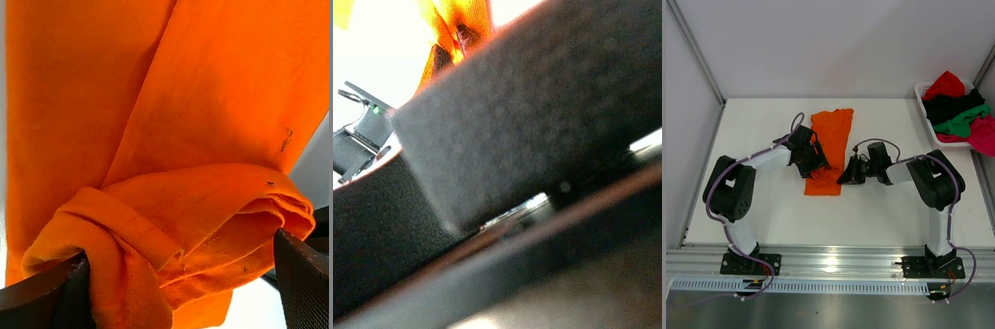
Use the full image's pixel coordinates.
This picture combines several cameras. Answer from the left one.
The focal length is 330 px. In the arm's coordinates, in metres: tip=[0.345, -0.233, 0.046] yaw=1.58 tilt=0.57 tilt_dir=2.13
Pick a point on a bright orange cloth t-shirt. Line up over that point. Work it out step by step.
Bright orange cloth t-shirt: pixel (216, 92)
Spot straight below the gripper: (197, 235)
Gap right in the image ≈ 0.024 m
Gap up in the image ≈ 0.054 m
Image right, in the arm's axes = (cos(yaw), sin(yaw)) = (cos(1.58), sin(1.58)) = (-0.009, 1.000)
Image up, in the arm's axes = (-sin(yaw), cos(yaw)) = (-1.000, -0.009)
Move = gap right × image right + gap up × image up = 0.024 × (-0.009, 1.000) + 0.054 × (-1.000, -0.009) = (-0.054, 0.024) m
New position = tip + move = (0.345, -0.233) + (-0.054, 0.024) = (0.291, -0.209) m
Distance to move = √((-0.054)² + 0.024²) = 0.059 m
Already lined up (within 0.02 m)? 0.059 ≥ 0.02, so no
